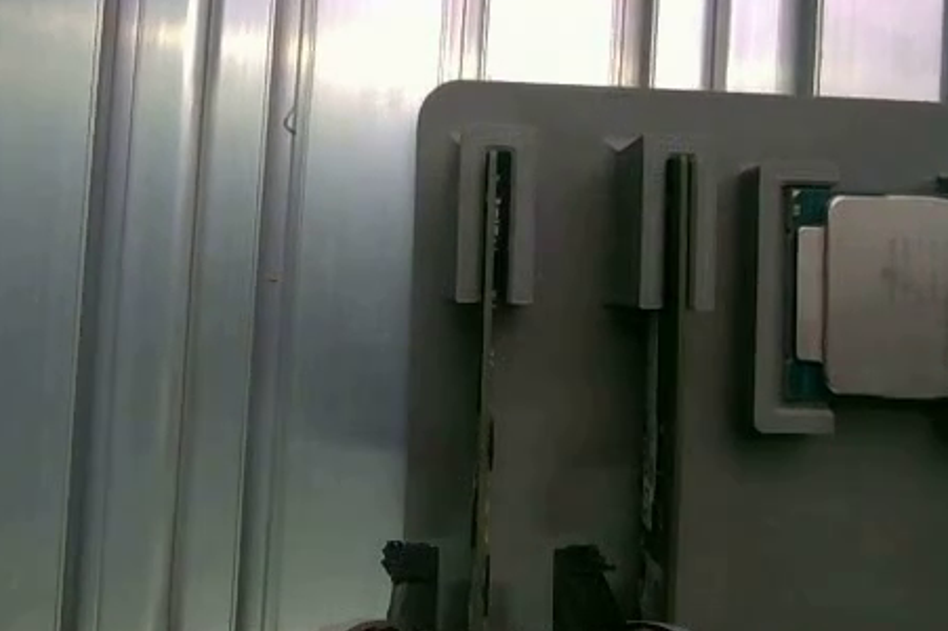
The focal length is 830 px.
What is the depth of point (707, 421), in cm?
18.4
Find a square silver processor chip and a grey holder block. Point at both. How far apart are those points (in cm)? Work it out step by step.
Square silver processor chip: at (913, 261), depth ~ 17.4 cm
Grey holder block: at (768, 179), depth ~ 17.7 cm
Difference across the image ~ 3.5 cm
Depth difference = 17.7 - 17.4 = 0.3 cm
Total distance = sqrt(difference across the image**2 + depth difference**2) = sqrt(3.5**2 + 0.3**2) = 3.5 cm
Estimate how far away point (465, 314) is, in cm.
18.5
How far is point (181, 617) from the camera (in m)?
0.186
